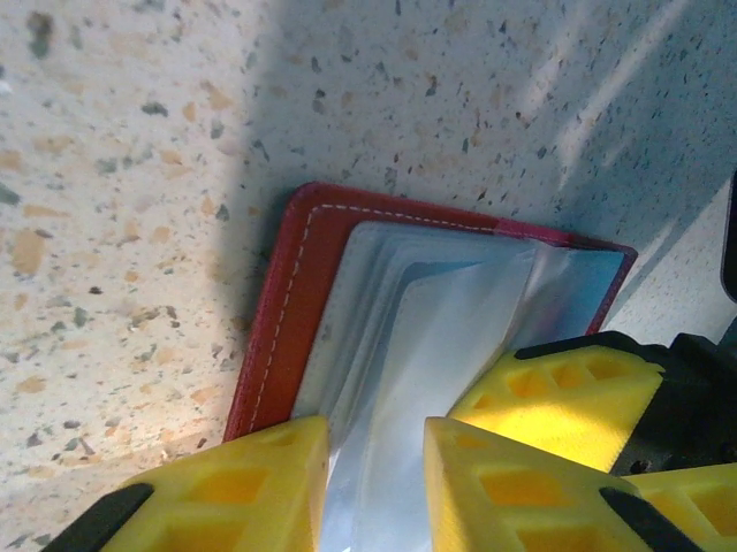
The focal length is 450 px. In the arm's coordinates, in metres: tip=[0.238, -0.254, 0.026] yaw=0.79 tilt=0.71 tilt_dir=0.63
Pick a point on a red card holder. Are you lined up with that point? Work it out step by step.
Red card holder: at (324, 212)
Spot straight below the gripper: (354, 419)
Gap right in the image ≈ -0.002 m
Gap up in the image ≈ 0.049 m
Image right, in the arm's axes = (cos(yaw), sin(yaw)) = (cos(0.79), sin(0.79)) = (0.704, 0.710)
Image up, in the arm's axes = (-sin(yaw), cos(yaw)) = (-0.710, 0.704)
Move = gap right × image right + gap up × image up = -0.002 × (0.704, 0.710) + 0.049 × (-0.710, 0.704) = (-0.036, 0.033) m
Target = tip + move = (0.238, -0.254) + (-0.036, 0.033) = (0.202, -0.221) m
Distance to move = √((-0.036)² + 0.033²) = 0.049 m
Lined up (within 0.02 m)? 0.049 ≥ 0.02, so no
